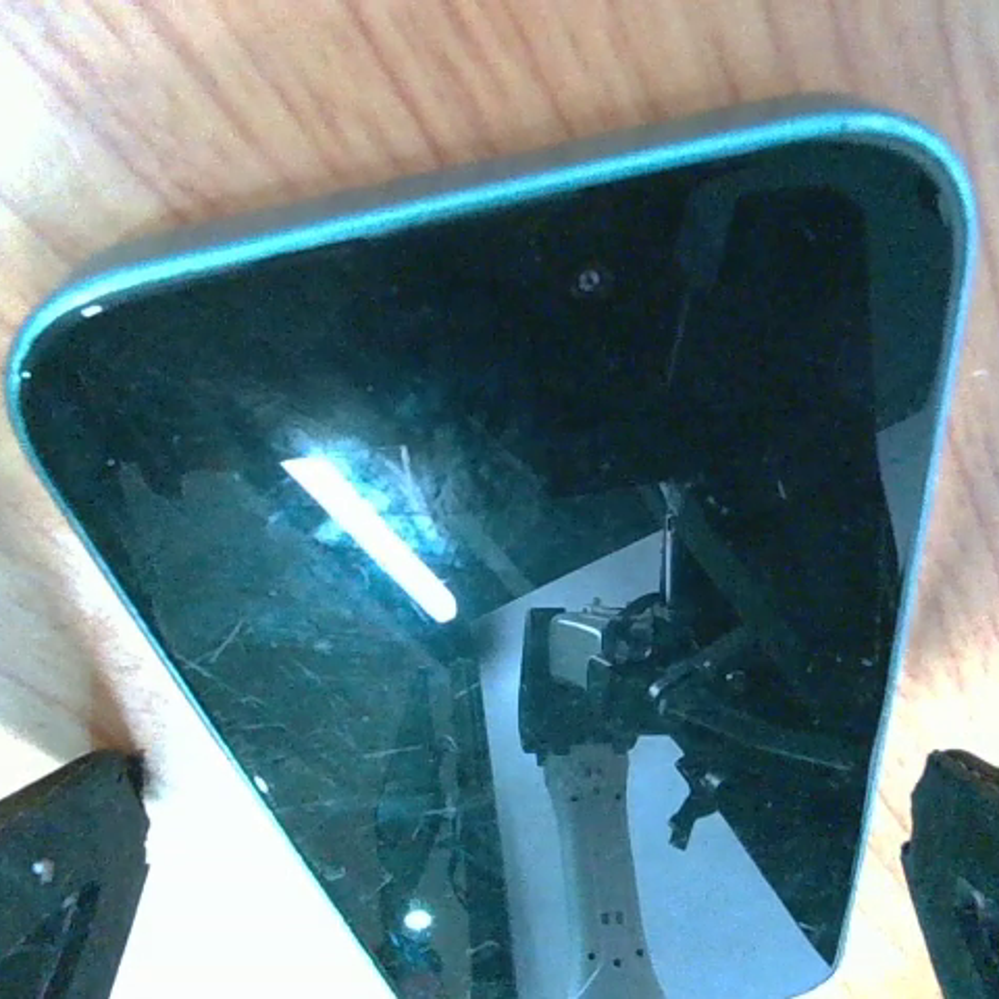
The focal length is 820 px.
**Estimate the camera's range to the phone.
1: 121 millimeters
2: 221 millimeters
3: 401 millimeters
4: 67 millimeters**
4

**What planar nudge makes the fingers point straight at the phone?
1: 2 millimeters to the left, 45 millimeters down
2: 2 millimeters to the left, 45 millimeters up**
2

